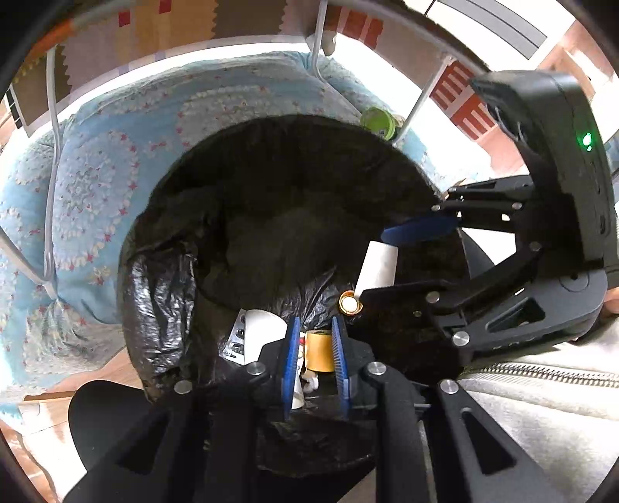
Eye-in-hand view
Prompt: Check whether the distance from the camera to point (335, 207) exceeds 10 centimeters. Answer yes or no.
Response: Yes

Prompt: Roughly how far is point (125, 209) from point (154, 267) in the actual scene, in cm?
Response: 23.3 centimeters

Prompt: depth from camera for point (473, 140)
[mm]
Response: 349 millimeters

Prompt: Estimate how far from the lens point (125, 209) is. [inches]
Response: 8.9 inches

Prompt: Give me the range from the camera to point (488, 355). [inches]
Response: 2.9 inches

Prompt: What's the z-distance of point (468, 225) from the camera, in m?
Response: 0.137 meters

